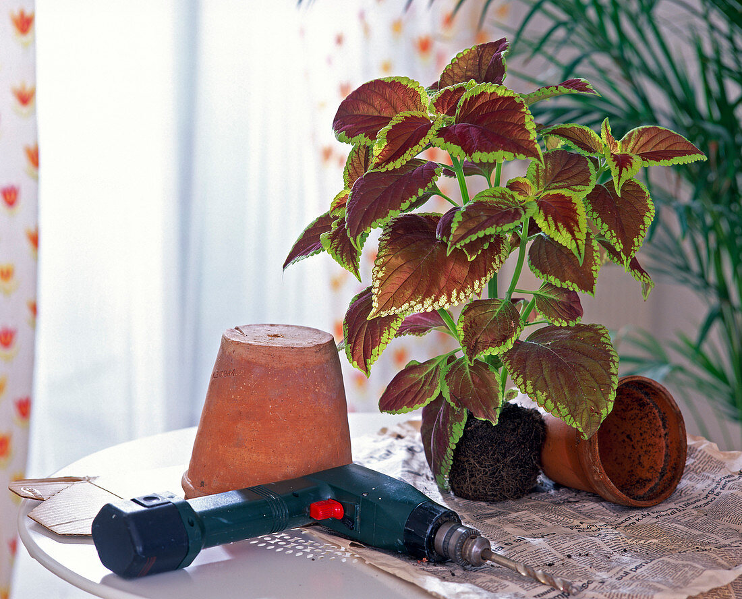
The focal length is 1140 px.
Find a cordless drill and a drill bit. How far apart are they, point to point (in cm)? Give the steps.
Cordless drill: pixel (284, 508), depth ≈ 86.0 cm
Drill bit: pixel (531, 572), depth ≈ 81.0 cm
Gap in the image plane ≈ 18.2 cm
Depth gap = 86.0 - 81.0 = 5.0 cm
Distance = sqrt(gap in the image plane^2 + depth gap^2) = sqrt(18.2^2 + 5.0^2) = 18.9 cm
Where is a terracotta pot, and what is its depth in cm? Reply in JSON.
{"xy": [269, 411], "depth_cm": 89.5}
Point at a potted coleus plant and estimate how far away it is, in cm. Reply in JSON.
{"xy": [481, 236], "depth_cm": 84.4}
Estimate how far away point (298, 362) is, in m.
0.905
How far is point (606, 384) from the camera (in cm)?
87.0
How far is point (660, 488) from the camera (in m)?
0.970
